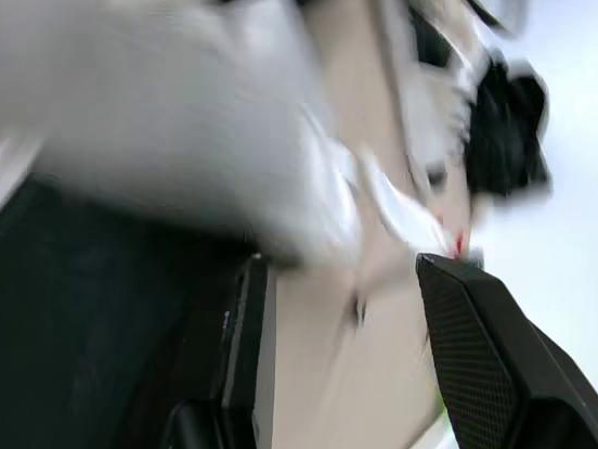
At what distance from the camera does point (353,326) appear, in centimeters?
About 31.4cm.
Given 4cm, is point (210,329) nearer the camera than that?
No.
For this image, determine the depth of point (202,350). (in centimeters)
About 6.1cm.
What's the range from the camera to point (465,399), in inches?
About 2.7in.
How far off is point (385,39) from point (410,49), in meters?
About 0.033m.
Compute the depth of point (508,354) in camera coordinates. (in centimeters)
About 6.1cm.
